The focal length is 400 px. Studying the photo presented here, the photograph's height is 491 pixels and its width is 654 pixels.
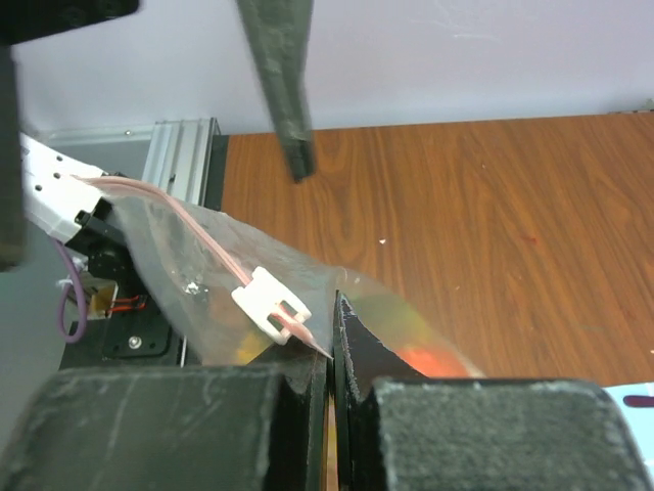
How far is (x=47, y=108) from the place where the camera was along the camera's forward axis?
618 mm

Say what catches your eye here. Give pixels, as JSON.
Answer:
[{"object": "white slider", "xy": [271, 303]}]

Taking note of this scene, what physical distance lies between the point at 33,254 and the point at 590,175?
77.1 centimetres

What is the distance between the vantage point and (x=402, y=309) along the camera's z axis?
46.7 cm

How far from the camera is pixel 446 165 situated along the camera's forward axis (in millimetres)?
590

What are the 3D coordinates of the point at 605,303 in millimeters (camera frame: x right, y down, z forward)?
(316, 60, 464)

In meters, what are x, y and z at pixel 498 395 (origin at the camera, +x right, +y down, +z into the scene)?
(0.013, 0.012, 0.032)

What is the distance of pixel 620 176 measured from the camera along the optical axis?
56.9cm

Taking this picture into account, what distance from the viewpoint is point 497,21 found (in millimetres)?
553

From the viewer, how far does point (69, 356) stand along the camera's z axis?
44.0 centimetres

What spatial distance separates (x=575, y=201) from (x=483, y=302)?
0.217 meters

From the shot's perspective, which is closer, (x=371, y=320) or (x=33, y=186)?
(x=33, y=186)

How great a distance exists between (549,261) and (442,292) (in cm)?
14.4

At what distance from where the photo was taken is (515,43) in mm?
581

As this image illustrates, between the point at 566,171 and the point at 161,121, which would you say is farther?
the point at 161,121

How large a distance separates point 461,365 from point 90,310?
42.9cm

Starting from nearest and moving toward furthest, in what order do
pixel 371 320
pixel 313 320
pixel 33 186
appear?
pixel 313 320 → pixel 33 186 → pixel 371 320

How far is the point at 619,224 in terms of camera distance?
52.4cm
